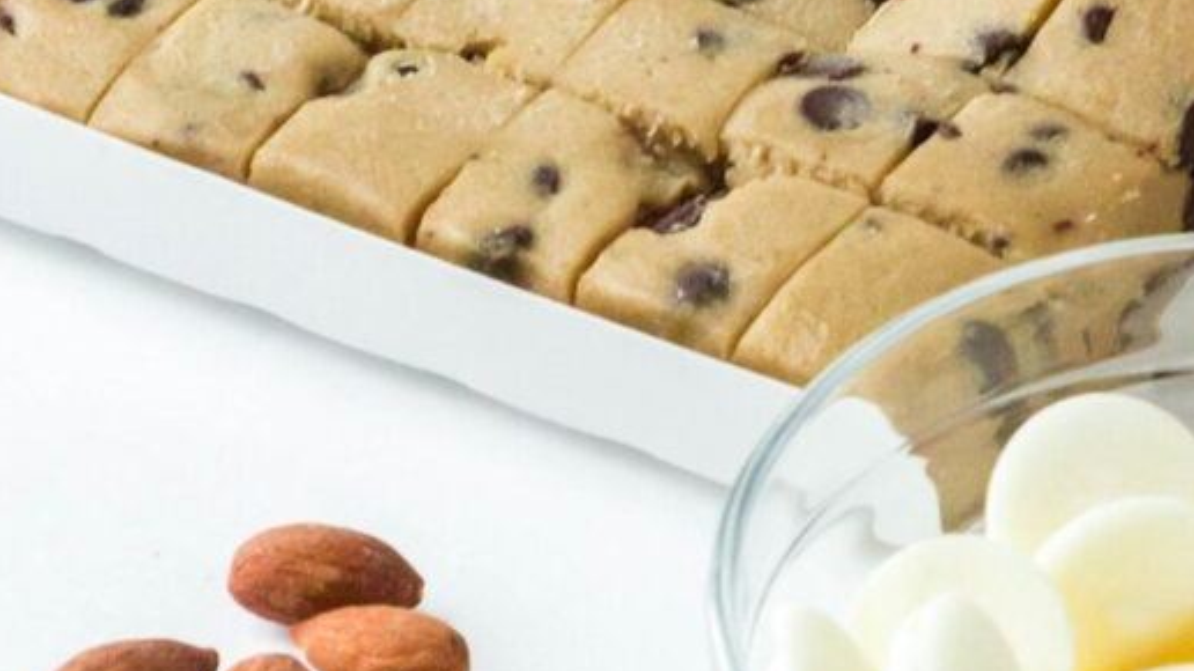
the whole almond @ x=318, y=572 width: 11 mm
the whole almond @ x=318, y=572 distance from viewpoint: 644 mm
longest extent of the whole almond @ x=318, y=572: 23 mm
